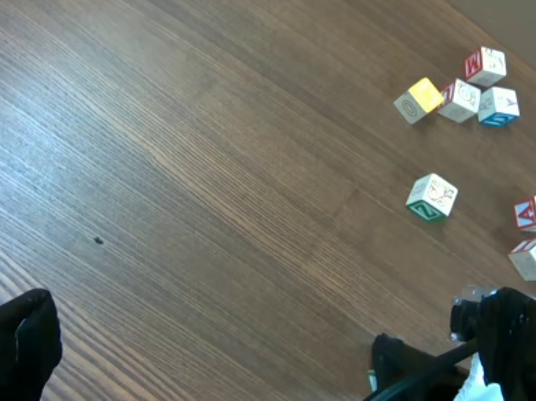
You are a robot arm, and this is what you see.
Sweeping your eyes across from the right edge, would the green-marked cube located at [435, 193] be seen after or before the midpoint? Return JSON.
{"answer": "before"}
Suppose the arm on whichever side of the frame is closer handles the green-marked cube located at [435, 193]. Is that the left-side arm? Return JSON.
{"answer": "no"}
